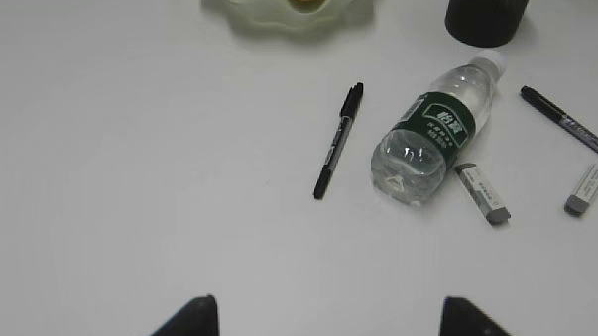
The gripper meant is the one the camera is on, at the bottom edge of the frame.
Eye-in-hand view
Compute the distance between the fingertips and the bottle at pixel <432, 135>. (in inches)
11.2 inches
